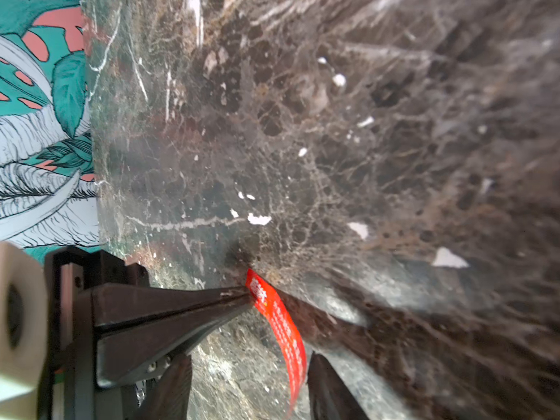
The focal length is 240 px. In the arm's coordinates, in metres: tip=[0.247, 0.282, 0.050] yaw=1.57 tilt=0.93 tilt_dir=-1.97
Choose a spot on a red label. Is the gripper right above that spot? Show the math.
Red label: pixel (268, 303)
Where the gripper would land: (308, 327)
Error right in the image ≈ -0.026 m
Error up in the image ≈ 0.002 m
Image right, in the arm's axes = (cos(yaw), sin(yaw)) = (cos(1.57), sin(1.57)) = (0.001, 1.000)
Image up, in the arm's axes = (-sin(yaw), cos(yaw)) = (-1.000, 0.001)
Move = error right × image right + error up × image up = -0.026 × (0.001, 1.000) + 0.002 × (-1.000, 0.001) = (-0.002, -0.026) m
Target = tip + move = (0.247, 0.282) + (-0.002, -0.026) = (0.245, 0.256) m
Distance to move = √((-0.002)² + (-0.026)²) = 0.026 m
Lined up (within 0.02 m)? 0.026 ≥ 0.02, so no
